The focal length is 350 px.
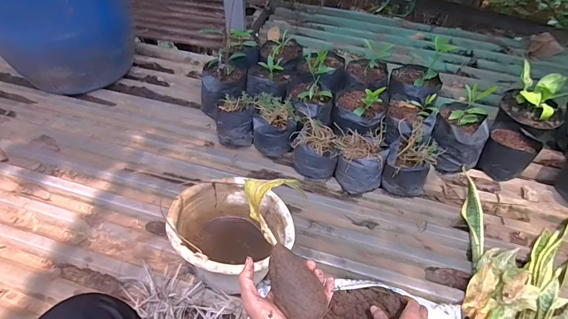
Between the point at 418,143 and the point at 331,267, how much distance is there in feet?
1.346

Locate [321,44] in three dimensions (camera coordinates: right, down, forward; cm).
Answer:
(15.4, -47.6, 144.1)

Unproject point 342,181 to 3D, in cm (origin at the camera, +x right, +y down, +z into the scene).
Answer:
(16.3, 6.2, 97.2)

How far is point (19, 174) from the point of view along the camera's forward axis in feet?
3.155

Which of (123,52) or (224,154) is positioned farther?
(123,52)

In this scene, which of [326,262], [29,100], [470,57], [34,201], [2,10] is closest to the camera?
[326,262]

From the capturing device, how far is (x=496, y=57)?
1.462m

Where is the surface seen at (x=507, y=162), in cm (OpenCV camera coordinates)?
(63.2, 0.8, 98.4)

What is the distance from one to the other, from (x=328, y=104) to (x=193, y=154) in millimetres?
434

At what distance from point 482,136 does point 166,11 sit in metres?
1.483

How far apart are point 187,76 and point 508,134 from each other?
110.0 cm

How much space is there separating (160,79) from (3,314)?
87.1 centimetres

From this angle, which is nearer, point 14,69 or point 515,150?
point 515,150

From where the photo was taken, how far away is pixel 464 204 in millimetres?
948

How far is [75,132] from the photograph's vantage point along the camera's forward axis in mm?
1088

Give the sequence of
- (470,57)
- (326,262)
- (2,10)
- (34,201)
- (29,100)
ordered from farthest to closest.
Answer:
1. (470,57)
2. (29,100)
3. (2,10)
4. (34,201)
5. (326,262)

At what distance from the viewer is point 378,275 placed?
0.812m

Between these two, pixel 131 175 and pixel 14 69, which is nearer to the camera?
pixel 131 175

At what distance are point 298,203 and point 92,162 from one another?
24.10 inches

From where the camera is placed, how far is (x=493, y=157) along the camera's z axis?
1021 millimetres

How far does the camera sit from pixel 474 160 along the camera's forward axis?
3.234 ft

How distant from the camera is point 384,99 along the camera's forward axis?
3.359 feet

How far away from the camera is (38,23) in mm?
1045
